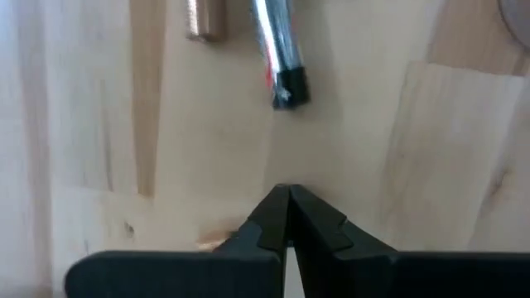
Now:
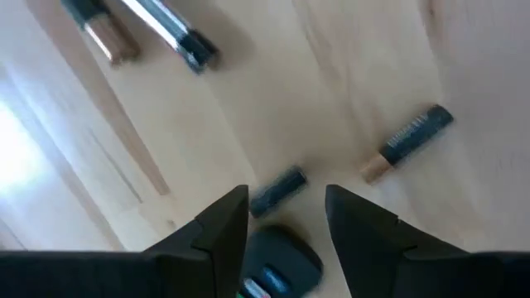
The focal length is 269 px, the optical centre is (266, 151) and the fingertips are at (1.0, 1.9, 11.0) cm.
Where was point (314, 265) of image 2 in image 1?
out of view
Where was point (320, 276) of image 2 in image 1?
out of view
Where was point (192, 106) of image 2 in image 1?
[241, 127]
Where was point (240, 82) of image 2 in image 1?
[305, 135]
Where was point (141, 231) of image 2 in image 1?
[86, 219]
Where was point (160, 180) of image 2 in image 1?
[148, 178]
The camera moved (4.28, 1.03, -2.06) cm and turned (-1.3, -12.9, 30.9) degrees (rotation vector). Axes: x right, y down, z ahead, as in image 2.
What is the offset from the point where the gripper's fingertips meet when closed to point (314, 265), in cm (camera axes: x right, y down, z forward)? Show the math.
In image 1: out of view, so can't triangulate
Depth by eye ≈ 12.9 cm
Right of the camera = (x - centre x) * depth / focal length = (314 - 266) * 12.9 / 269 = 2.3 cm
Down from the camera = (y - centre y) * depth / focal length = (265 - 151) * 12.9 / 269 = 5.5 cm
Offset = (right, down, depth) - fingertips = (2.3, 5.5, 12.9) - (1.0, 1.9, 11.0) = (1.3, 3.6, 1.9) cm
Between the fingers? no
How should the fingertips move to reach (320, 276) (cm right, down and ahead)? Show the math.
In image 1: out of view, so can't triangulate
Depth by eye ≈ 13.0 cm
Right of the camera = (x - centre x) * depth / focal length = (320 - 266) * 13.0 / 269 = 2.6 cm
Down from the camera = (y - centre y) * depth / focal length = (276 - 151) * 13.0 / 269 = 6.0 cm
Offset = (right, down, depth) - fingertips = (2.6, 6.0, 13.0) - (1.0, 1.9, 11.0) = (1.6, 4.1, 2.0) cm
Between the fingers? no
